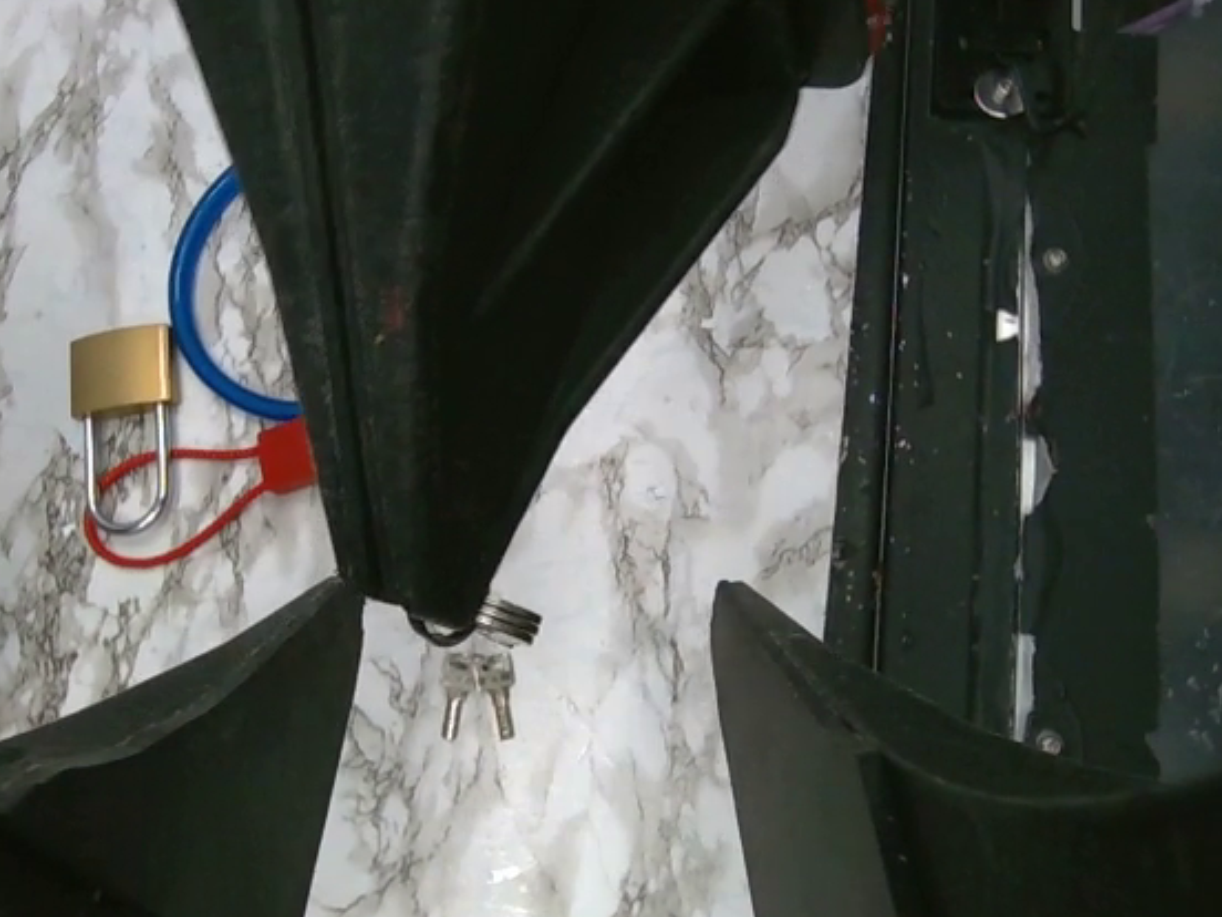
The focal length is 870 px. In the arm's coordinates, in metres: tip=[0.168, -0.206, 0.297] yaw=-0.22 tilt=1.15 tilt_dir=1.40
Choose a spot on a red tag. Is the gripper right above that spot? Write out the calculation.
Red tag: at (284, 455)
Going straight down, the gripper lands at: (535, 605)
Gap right in the picture: about -0.173 m
Gap up in the picture: about 0.116 m
Picture right, in the arm's axes = (cos(yaw), sin(yaw)) = (cos(-0.22), sin(-0.22)) = (0.976, -0.218)
Picture up, in the arm's axes = (-sin(yaw), cos(yaw)) = (0.218, 0.976)
Move = gap right * picture right + gap up * picture up = -0.173 * (0.976, -0.218) + 0.116 * (0.218, 0.976) = (-0.144, 0.151) m
New position = tip + move = (0.168, -0.206) + (-0.144, 0.151) = (0.024, -0.055) m
Length of the move = sqrt((-0.144)^2 + 0.151^2) = 0.209 m
Lined up (within 0.02 m)? 0.209 >= 0.02, so no
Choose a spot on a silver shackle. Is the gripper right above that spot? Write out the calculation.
Silver shackle: at (164, 468)
Going straight down, the gripper lands at: (535, 605)
Gap right in the picture: about -0.243 m
Gap up in the picture: about 0.115 m
Picture right, in the arm's axes = (cos(yaw), sin(yaw)) = (cos(-0.22), sin(-0.22)) = (0.976, -0.218)
Picture up, in the arm's axes = (-sin(yaw), cos(yaw)) = (0.218, 0.976)
Move = gap right * picture right + gap up * picture up = -0.243 * (0.976, -0.218) + 0.115 * (0.218, 0.976) = (-0.212, 0.165) m
New position = tip + move = (0.168, -0.206) + (-0.212, 0.165) = (-0.044, -0.041) m
Length of the move = sqrt((-0.212)^2 + 0.165^2) = 0.269 m
Lined up (within 0.02 m)? 0.269 >= 0.02, so no
